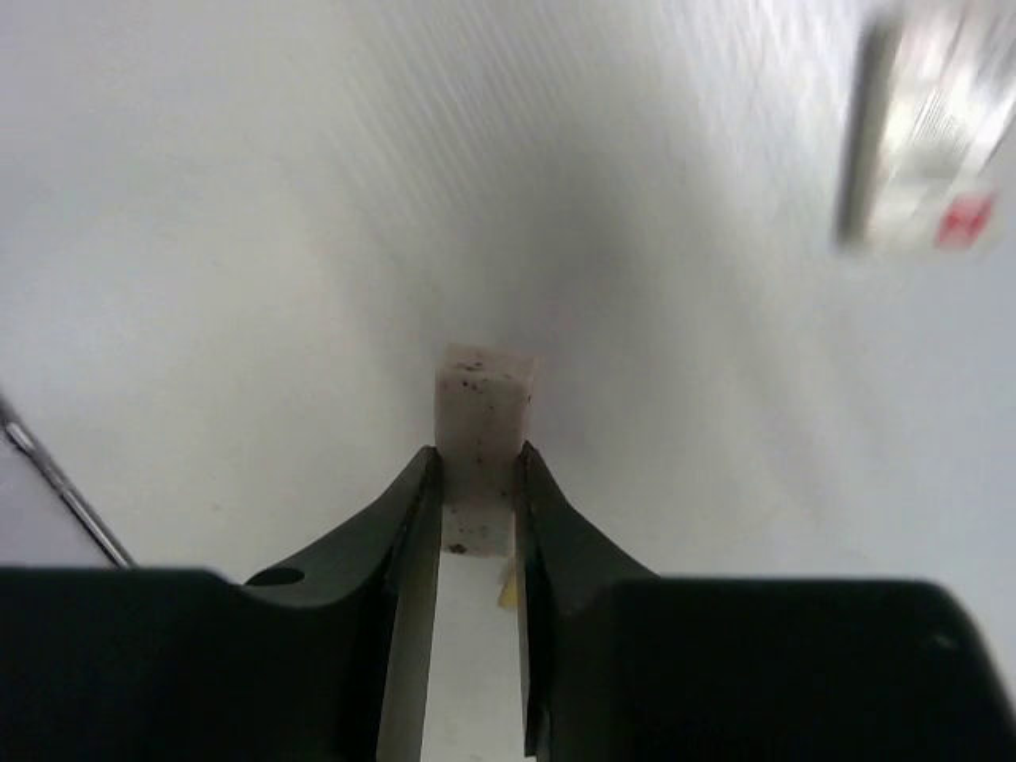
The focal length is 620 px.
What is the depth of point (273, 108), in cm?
19.1
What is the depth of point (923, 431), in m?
0.188
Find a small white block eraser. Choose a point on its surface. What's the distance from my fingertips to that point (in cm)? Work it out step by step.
Where the fingertips would meet: at (482, 460), depth ≈ 14.9 cm
Small white block eraser: at (484, 384), depth ≈ 12.5 cm
Ahead = object depth - fingertip depth = 12.5 - 14.9 = -2.4 cm
Right of the fingertips ≈ 0.2 cm
Down from the fingertips ≈ -1.8 cm
Straight-line distance = √(ahead² + right² + down²) = √((-2.4)² + 0.2² + (-1.8)²) = 3.0 cm
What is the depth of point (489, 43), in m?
0.170
